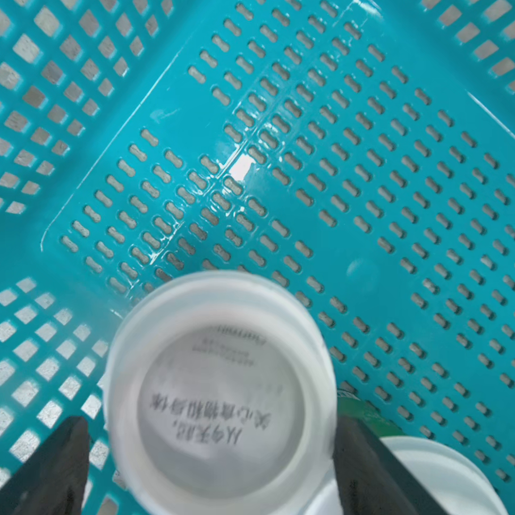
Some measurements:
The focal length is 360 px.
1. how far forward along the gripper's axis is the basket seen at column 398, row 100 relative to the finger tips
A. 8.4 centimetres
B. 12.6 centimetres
B.
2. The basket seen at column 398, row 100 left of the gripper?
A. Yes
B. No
B.
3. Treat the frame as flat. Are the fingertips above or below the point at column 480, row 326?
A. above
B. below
B.
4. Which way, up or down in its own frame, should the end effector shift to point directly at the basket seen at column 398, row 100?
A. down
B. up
B.
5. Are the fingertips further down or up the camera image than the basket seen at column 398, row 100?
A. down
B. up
A.
